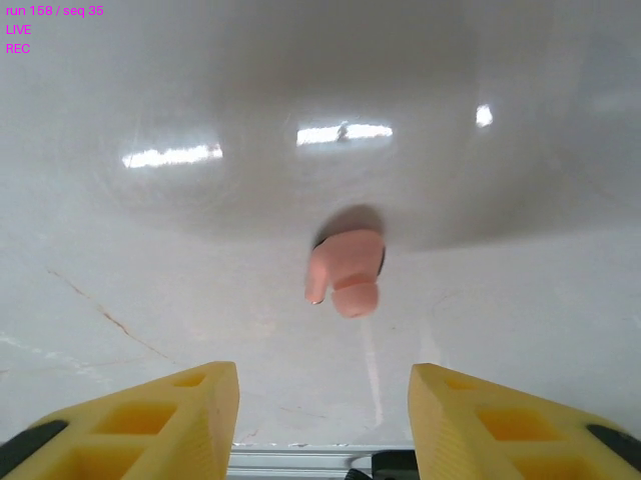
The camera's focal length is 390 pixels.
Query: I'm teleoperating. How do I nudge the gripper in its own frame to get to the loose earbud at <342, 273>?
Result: right by 0.2 inches; up by 0.9 inches; forward by 0.5 inches
